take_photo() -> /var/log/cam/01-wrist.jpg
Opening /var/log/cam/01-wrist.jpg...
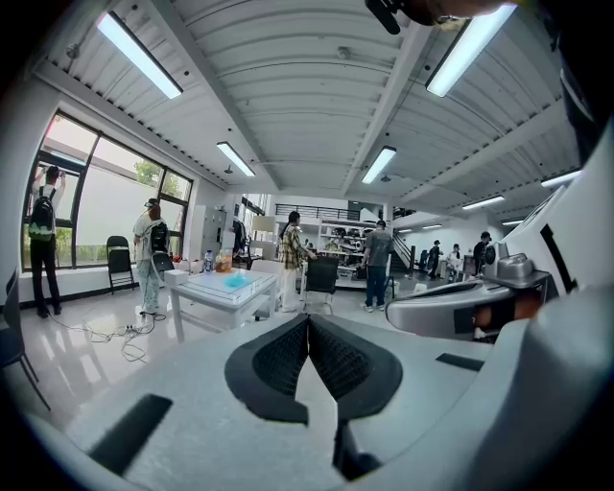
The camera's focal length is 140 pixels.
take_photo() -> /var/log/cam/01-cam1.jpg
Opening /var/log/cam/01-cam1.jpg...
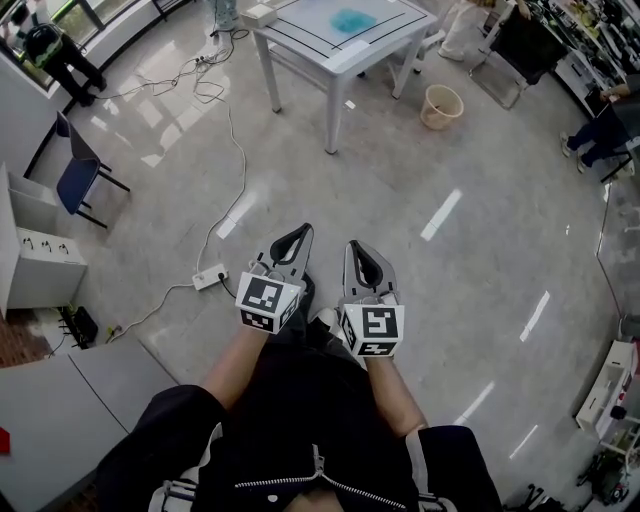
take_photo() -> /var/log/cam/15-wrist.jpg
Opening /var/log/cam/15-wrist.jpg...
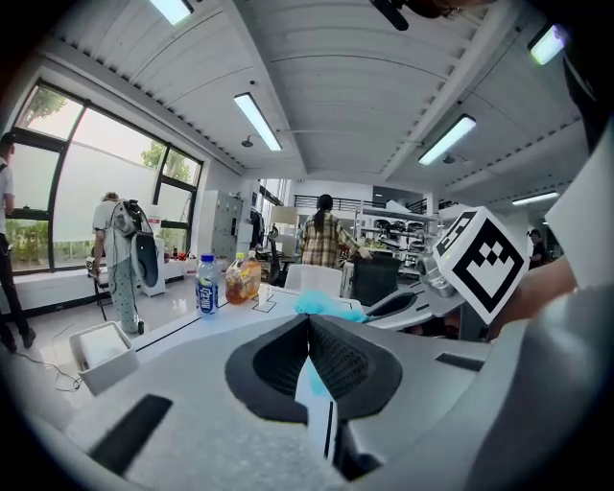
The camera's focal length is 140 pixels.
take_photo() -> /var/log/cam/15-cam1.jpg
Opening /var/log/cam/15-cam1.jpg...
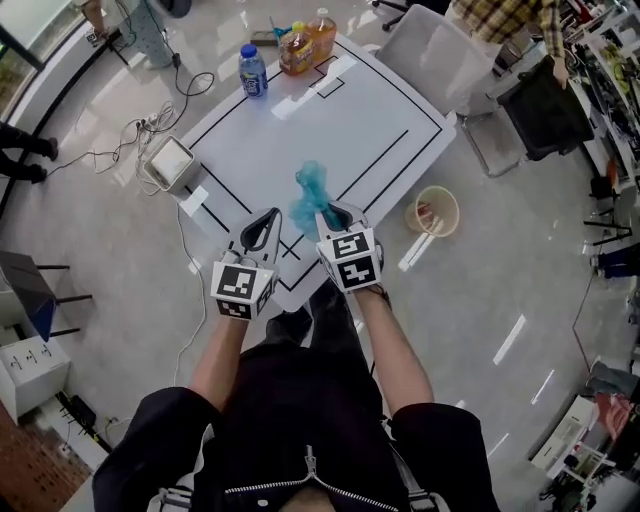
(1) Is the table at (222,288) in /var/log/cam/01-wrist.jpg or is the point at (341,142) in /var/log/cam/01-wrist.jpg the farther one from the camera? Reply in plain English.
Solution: Of the table at (222,288) in /var/log/cam/01-wrist.jpg and the point at (341,142) in /var/log/cam/01-wrist.jpg, the more remote from the camera is the point at (341,142) in /var/log/cam/01-wrist.jpg.
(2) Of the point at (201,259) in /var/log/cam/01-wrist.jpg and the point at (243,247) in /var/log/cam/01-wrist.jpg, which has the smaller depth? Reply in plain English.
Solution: Depth-wise, of the point at (201,259) in /var/log/cam/01-wrist.jpg and the point at (243,247) in /var/log/cam/01-wrist.jpg, the nearer is the point at (201,259) in /var/log/cam/01-wrist.jpg.
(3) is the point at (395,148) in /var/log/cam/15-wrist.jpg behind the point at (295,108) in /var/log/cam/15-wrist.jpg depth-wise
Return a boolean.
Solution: True
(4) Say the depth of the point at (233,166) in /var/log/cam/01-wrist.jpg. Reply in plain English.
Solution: In camera coordinates, the point at (233,166) in /var/log/cam/01-wrist.jpg has a depth of 3.22 m.
